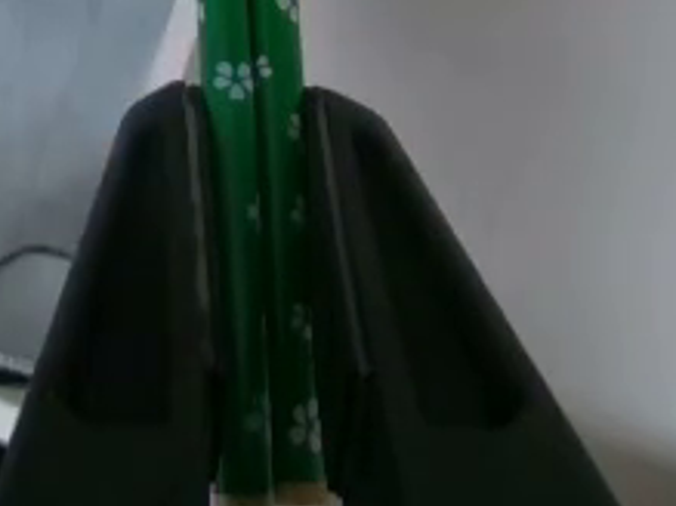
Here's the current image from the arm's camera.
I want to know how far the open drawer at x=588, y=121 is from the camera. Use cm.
~63.6cm
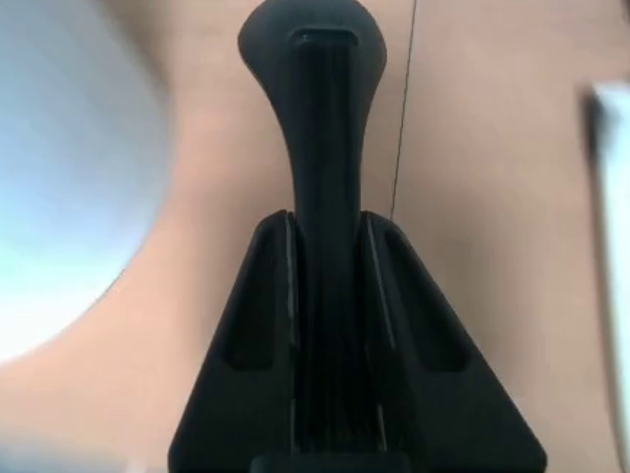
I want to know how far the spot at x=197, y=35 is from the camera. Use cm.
~25.7cm
